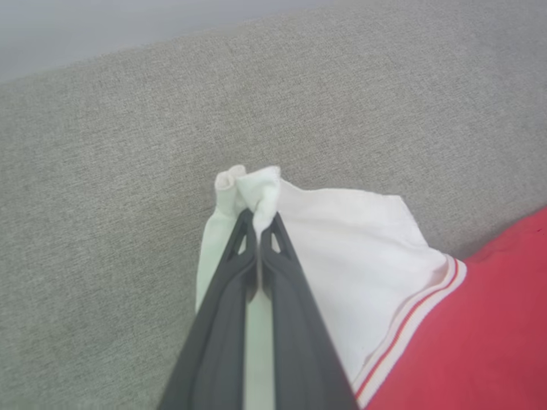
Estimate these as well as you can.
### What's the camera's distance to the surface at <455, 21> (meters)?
Around 0.280 meters.

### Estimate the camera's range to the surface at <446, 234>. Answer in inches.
About 8.1 inches from the camera.

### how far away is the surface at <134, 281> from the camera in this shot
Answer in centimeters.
16.8 centimeters from the camera.

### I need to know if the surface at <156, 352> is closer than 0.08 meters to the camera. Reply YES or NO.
NO

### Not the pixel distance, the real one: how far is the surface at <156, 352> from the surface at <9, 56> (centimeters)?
It's about 40.0 centimeters.

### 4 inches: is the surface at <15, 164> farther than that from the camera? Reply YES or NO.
YES

